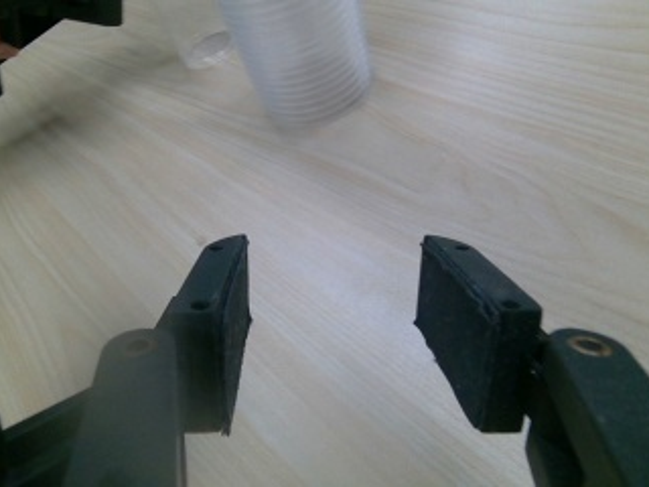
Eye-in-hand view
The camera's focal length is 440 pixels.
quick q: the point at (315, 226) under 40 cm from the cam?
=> Yes.
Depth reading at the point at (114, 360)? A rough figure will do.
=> I'd estimate 6 cm.
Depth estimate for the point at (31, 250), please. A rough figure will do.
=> About 26 cm.
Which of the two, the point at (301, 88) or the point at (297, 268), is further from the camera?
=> The point at (301, 88).
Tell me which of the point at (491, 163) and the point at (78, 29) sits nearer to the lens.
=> Should be the point at (491, 163).
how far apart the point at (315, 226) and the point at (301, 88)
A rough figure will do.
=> Roughly 8 cm.
